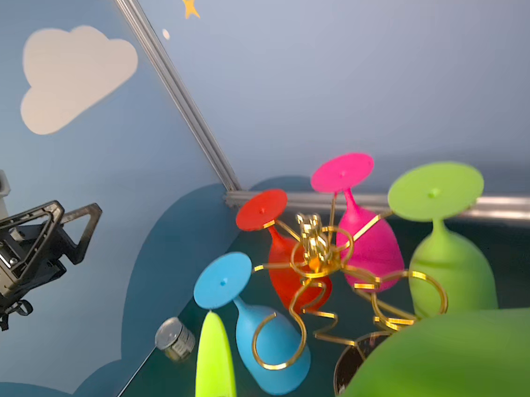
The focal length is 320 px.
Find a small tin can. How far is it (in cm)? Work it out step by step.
Position in the image: (173, 339)
Edge pixels: (159, 326), (190, 352)
Size in pixels = √((190 - 159)² + (352 - 326)²) = 40 px
Physical size ≈ 9.4 cm
Depth = focal length · physical size / size in pixels = 320 · 9.4 / 40 = 75.2 cm
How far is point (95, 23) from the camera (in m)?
0.723
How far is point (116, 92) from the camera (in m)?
0.766
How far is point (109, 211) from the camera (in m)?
0.784
